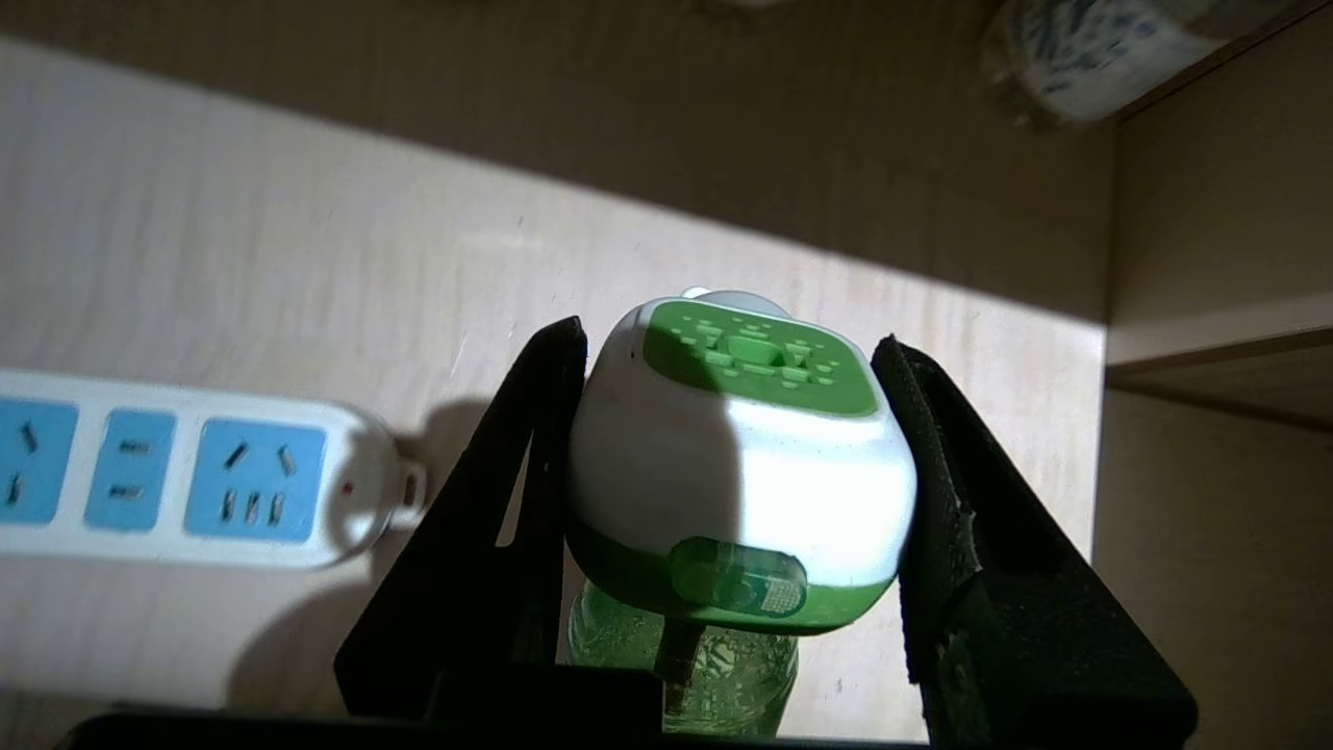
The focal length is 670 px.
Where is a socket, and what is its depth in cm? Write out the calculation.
Pixel: (39, 423)
Edge pixels: (39, 400), (39, 525)
Span in pixels = 525 - 400 = 125 px
True span ~ 3.5 cm
Depth = focal length * true span / span in pixels = 670 * 3.5 / 125 = 18.8 cm
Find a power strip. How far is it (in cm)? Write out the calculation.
Pixel: (154, 472)
Edge pixels: (204, 563), (215, 391)
Span in pixels = sqrt((215 - 204)**2 + (563 - 391)**2) = 172 px
True span ~ 5.0 cm
Depth = focal length * true span / span in pixels = 670 * 5.0 / 172 = 19.5 cm
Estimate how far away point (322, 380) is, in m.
0.234
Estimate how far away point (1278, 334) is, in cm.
24.9
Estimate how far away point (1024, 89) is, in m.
0.289
